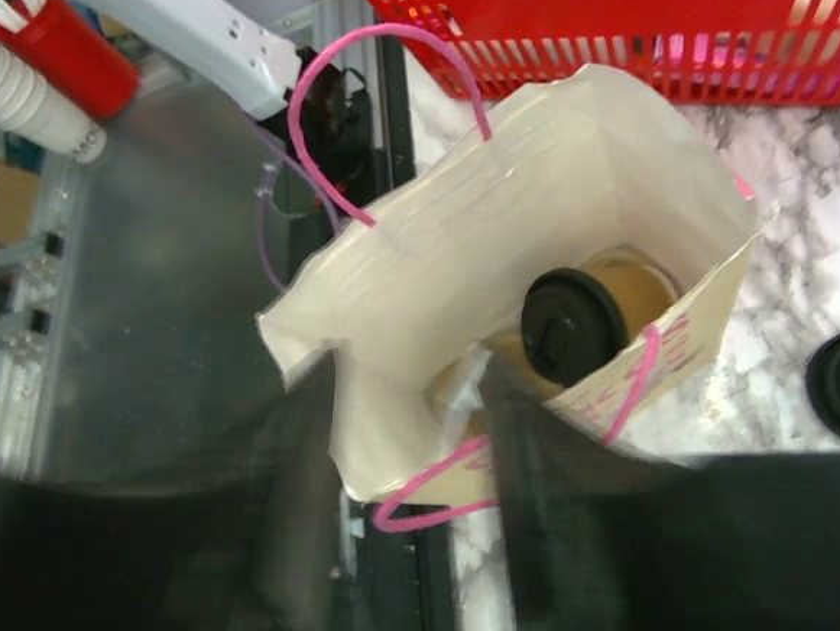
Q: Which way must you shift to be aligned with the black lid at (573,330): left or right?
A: right
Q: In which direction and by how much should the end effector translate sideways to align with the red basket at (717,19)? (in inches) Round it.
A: right 8 in
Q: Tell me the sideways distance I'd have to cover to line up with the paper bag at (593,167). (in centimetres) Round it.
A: right 10 cm
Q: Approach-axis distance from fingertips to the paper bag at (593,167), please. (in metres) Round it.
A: 0.18 m
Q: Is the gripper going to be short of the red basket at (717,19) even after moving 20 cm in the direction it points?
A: yep
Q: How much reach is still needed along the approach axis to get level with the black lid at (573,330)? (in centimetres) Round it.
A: 14 cm
